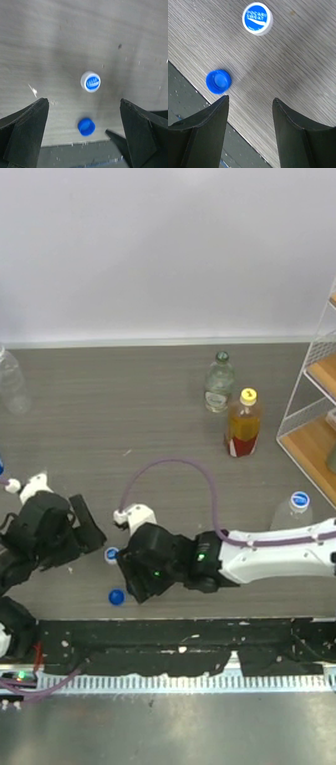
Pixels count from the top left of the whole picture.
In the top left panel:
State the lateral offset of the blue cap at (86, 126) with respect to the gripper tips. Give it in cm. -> Right 0.2 cm
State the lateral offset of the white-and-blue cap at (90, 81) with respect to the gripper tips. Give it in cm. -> Right 0.9 cm
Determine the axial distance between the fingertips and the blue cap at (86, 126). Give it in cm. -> Approximately 2.2 cm
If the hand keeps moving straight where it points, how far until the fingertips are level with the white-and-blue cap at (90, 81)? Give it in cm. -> Approximately 6.2 cm
